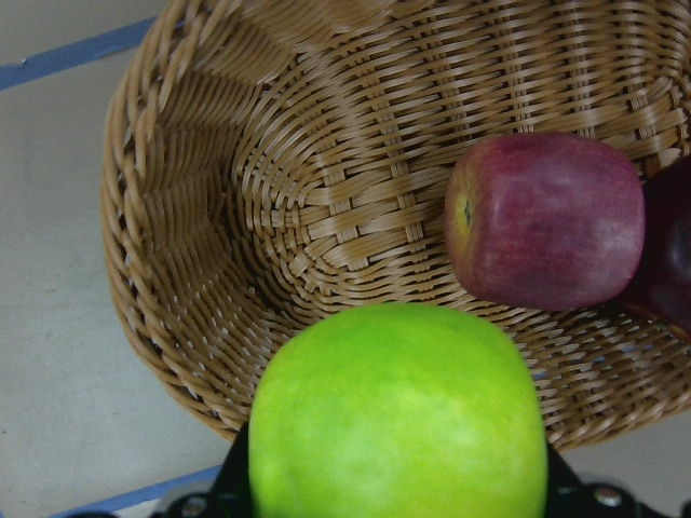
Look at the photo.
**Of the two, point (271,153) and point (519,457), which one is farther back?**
point (271,153)

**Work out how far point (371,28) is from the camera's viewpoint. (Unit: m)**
0.229 meters

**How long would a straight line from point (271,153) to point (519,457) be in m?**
0.176 meters

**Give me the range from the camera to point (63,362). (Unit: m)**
0.267 meters

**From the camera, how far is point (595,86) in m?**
0.245 meters

